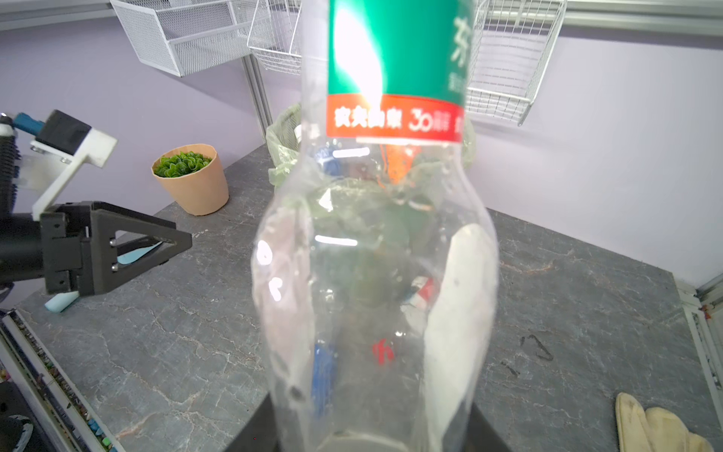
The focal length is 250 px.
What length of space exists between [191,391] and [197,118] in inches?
24.83

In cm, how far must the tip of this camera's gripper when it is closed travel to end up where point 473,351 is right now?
4.2

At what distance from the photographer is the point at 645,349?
423mm

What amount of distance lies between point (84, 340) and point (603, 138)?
98.5 centimetres

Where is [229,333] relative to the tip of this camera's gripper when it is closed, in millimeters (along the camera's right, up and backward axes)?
(-236, -139, -349)

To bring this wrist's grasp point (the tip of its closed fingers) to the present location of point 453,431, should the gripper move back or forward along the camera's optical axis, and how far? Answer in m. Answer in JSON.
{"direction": "back", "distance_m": 0.036}

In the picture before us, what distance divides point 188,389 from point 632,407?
25.47 inches

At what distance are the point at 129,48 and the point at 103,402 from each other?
0.625 metres

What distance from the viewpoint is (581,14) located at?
37.5 cm

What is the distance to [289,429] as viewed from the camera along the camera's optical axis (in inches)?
2.42

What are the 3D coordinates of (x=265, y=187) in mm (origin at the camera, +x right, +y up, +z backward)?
(-283, 80, -717)

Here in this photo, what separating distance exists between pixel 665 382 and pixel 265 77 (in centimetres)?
109.1

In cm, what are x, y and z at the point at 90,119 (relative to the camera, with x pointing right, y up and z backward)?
(-56.6, 18.9, -52.1)

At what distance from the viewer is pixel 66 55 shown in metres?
0.469

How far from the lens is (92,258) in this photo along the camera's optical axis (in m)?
0.213

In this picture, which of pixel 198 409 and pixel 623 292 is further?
pixel 623 292

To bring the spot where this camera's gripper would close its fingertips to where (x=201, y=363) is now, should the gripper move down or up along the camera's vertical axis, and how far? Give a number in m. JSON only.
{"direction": "down", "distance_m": 0.171}

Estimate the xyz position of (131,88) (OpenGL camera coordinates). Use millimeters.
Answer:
(-520, 269, -562)

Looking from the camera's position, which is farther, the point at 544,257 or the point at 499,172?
the point at 499,172

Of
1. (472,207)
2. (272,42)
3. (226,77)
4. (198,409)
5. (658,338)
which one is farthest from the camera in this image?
(226,77)

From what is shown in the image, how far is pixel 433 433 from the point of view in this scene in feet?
0.197

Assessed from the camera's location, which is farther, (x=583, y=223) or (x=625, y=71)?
(x=583, y=223)

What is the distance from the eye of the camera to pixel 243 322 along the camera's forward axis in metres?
0.456

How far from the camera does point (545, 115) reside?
1.620ft

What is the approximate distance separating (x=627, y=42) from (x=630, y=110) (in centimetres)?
10.3

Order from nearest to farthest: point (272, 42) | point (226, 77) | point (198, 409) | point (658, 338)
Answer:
point (198, 409)
point (658, 338)
point (272, 42)
point (226, 77)

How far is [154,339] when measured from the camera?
0.438m
